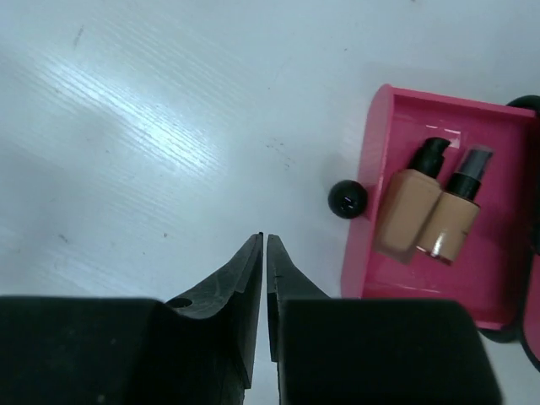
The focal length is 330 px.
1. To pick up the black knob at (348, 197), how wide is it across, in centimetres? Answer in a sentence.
Measured across, the black knob at (348, 197) comes to 2.9 cm.
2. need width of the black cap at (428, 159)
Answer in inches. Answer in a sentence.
The real width of the black cap at (428, 159) is roughly 0.8 in.
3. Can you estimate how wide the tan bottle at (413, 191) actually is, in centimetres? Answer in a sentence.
The physical width of the tan bottle at (413, 191) comes out to 3.6 cm.
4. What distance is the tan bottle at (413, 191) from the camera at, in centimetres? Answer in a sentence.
The camera sees the tan bottle at (413, 191) at a depth of 24.7 cm.
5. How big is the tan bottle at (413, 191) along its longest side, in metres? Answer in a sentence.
Taking its longest dimension, the tan bottle at (413, 191) measures about 0.098 m.
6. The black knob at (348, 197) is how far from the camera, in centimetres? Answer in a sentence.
From where the picture was taken, the black knob at (348, 197) is about 24.7 cm away.
